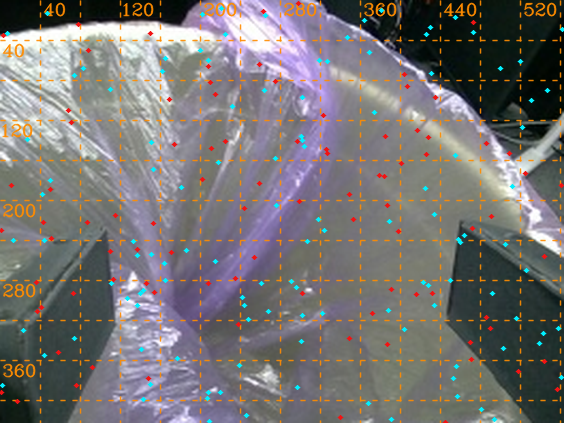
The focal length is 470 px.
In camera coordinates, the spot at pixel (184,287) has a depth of 18.9 centimetres.
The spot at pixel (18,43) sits 14.6 centimetres from the camera.
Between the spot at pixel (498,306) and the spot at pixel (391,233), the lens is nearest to the spot at pixel (498,306).
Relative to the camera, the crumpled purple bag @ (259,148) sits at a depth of 17.8 centimetres.
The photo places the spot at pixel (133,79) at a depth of 16.8 centimetres.
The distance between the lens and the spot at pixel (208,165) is 17.9 centimetres.
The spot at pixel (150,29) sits 17.1 centimetres from the camera.
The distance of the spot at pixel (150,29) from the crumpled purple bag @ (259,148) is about 6.1 centimetres.
